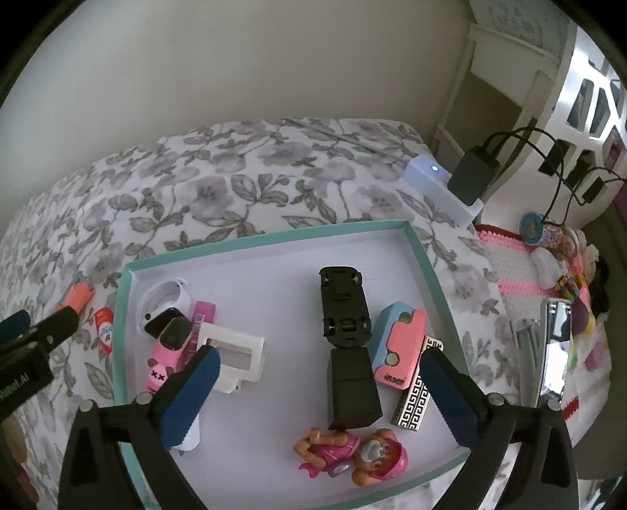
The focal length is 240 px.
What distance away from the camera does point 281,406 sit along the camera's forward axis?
0.17 metres

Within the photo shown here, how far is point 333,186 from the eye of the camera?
0.28 meters

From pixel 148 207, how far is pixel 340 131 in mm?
318

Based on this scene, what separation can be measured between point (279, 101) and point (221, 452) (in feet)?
1.69

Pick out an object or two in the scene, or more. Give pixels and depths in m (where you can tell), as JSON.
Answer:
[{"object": "black mount", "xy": [347, 341], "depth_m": 0.160}, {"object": "pink-and-blue case", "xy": [400, 349], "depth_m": 0.173}, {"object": "white adapter", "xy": [243, 353], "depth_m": 0.166}, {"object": "smartwatch", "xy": [169, 328], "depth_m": 0.146}, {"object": "tray", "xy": [270, 233]}]

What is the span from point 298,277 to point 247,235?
7.5cm

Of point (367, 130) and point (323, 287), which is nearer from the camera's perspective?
point (323, 287)

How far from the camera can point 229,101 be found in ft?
1.13

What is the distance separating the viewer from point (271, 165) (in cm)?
29.4

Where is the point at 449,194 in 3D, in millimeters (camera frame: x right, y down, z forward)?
(165, -102, 258)

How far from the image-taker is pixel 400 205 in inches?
10.79

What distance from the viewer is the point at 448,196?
0.26 m

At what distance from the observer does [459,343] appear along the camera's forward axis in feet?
0.56

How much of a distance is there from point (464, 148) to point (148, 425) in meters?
0.54

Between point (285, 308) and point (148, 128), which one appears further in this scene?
point (148, 128)

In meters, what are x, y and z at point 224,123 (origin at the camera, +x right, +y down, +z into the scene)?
(-0.171, -0.280, 0.354)

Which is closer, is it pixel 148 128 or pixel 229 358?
pixel 229 358

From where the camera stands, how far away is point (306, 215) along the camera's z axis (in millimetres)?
257
